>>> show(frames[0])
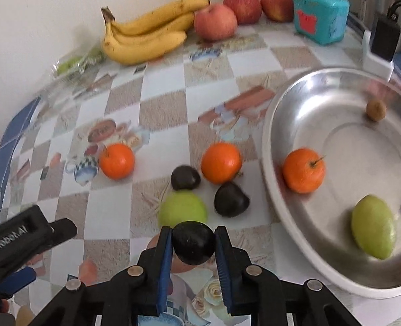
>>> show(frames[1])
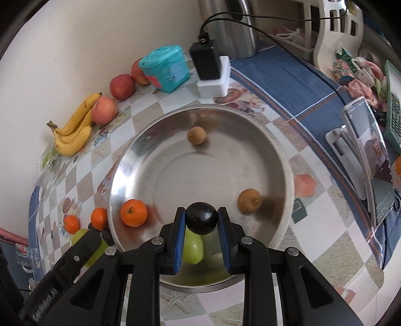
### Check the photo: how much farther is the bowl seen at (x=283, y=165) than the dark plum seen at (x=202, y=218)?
3.3 centimetres.

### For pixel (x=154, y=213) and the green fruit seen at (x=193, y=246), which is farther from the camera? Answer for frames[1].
Pixel (x=154, y=213).

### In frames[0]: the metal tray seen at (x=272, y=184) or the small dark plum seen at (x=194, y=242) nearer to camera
The small dark plum.

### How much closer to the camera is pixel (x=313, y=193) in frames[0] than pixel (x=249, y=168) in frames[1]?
2.5 centimetres.

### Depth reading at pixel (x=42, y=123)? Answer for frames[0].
35.1 centimetres.

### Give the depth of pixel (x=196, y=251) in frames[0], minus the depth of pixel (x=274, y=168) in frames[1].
-4.8 centimetres.

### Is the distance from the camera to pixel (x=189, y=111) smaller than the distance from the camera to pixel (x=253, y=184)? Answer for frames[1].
No.

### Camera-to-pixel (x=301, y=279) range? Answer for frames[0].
12.8 centimetres.

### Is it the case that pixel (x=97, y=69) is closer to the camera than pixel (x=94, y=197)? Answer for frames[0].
No.

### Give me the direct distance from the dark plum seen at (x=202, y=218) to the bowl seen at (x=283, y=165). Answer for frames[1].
9.8 centimetres.

